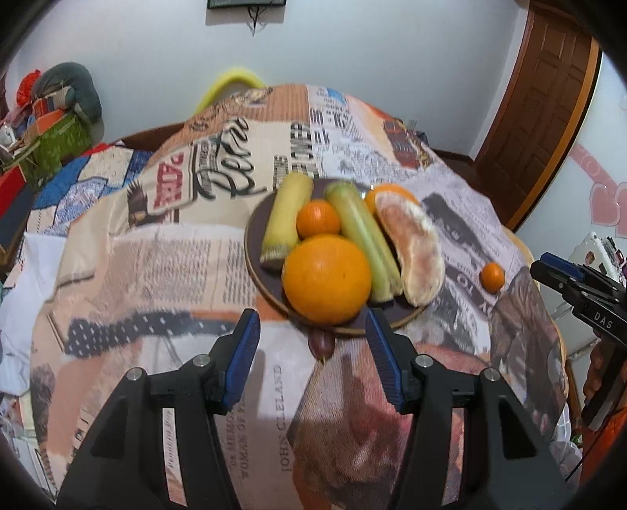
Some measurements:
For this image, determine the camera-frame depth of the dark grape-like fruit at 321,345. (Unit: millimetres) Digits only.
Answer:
164
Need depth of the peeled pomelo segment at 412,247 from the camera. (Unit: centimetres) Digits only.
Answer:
19.6
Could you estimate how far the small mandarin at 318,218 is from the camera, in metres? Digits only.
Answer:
0.187
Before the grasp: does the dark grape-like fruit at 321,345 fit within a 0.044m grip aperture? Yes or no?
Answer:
Yes
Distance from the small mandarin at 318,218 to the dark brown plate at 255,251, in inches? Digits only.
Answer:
2.5
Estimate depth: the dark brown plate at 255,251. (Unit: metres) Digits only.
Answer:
0.206
